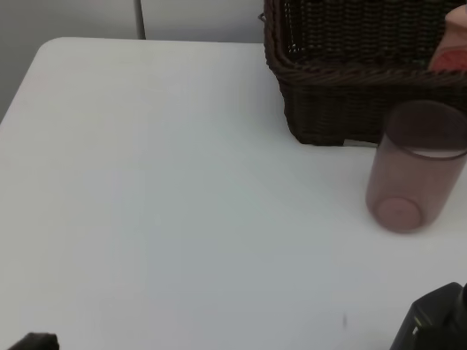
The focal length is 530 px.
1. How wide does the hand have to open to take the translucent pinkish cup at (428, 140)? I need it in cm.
6.2 cm
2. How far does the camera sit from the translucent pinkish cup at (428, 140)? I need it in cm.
40.3 cm
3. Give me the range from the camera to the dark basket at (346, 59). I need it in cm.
60.9 cm
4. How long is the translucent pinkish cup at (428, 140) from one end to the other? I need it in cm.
10.9 cm
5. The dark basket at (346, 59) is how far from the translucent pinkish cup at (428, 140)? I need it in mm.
239 mm
